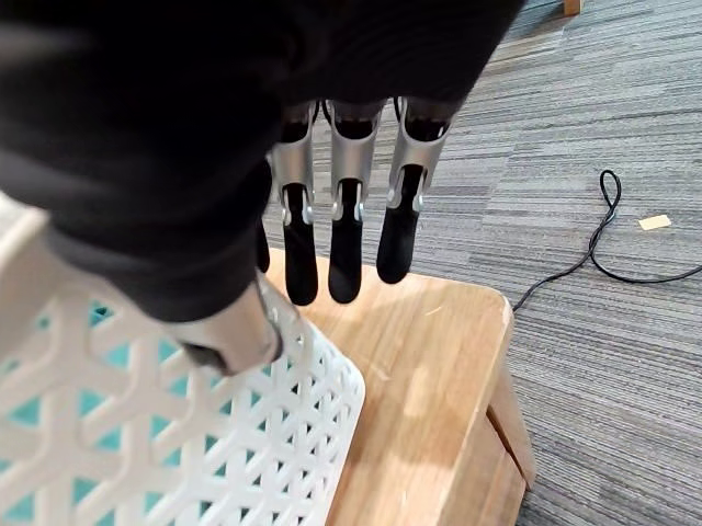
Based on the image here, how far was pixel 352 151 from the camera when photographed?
4.86 inches

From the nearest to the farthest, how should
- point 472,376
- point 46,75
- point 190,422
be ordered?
point 46,75 < point 190,422 < point 472,376

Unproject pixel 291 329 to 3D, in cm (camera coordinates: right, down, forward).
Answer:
(-1.8, 1.7, 12.1)

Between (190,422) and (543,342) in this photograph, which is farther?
(543,342)

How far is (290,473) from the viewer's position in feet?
0.40

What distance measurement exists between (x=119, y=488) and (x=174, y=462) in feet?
0.04

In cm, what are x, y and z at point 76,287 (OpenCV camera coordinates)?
(-5.1, 0.1, 6.6)

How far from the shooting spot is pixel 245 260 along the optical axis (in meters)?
0.06

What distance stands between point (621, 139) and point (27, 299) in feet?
3.58

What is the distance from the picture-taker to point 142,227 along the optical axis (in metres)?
0.05

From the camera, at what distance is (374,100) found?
76mm

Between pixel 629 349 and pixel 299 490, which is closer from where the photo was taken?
pixel 299 490

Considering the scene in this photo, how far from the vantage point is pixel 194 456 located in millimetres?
90

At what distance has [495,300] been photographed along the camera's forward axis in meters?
0.18

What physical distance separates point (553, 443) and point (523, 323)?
0.22 metres

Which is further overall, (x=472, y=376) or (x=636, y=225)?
(x=636, y=225)

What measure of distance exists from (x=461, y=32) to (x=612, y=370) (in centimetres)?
68.1

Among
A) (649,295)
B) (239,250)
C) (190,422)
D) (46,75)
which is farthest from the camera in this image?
(649,295)

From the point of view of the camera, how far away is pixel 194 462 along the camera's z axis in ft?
0.30

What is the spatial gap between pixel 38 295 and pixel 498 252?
2.769ft

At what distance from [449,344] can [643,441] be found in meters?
0.54

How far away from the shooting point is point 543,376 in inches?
23.87

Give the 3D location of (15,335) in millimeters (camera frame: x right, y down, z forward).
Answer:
(-58, 9, 60)
